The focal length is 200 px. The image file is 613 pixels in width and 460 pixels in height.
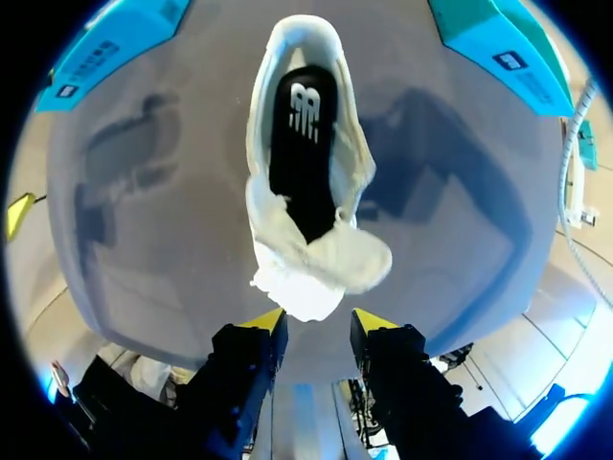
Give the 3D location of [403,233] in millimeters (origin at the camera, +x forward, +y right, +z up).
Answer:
(254, 111, 3)

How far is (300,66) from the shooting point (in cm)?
13.8

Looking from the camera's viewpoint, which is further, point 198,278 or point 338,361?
point 338,361

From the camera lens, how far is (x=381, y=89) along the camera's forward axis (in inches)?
7.43

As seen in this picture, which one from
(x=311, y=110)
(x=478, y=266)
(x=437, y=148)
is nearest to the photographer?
(x=311, y=110)

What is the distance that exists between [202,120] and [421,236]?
32.3 centimetres

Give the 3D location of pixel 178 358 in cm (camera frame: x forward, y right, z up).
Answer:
(30.4, -31.7, -27.5)

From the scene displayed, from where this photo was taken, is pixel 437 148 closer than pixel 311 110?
No

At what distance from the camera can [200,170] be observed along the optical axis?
0.655ft

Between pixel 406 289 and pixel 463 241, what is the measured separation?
12.6 cm

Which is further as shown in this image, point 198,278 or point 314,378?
point 314,378

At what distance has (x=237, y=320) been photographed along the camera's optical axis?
27.4 centimetres

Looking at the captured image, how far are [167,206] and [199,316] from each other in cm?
18.0

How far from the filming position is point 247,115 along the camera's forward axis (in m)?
0.186

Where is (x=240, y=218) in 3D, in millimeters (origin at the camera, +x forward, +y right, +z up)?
(225, -94, 20)

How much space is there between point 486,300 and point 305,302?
0.440m

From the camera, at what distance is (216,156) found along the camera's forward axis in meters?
0.198

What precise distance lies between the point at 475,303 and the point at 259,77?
526 mm

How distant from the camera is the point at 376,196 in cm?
23.4

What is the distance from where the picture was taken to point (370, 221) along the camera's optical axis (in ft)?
0.800

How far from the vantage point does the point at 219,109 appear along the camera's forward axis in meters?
0.178

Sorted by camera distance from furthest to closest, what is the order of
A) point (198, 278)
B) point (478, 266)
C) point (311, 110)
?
1. point (478, 266)
2. point (198, 278)
3. point (311, 110)

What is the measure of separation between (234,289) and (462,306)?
1.404 feet
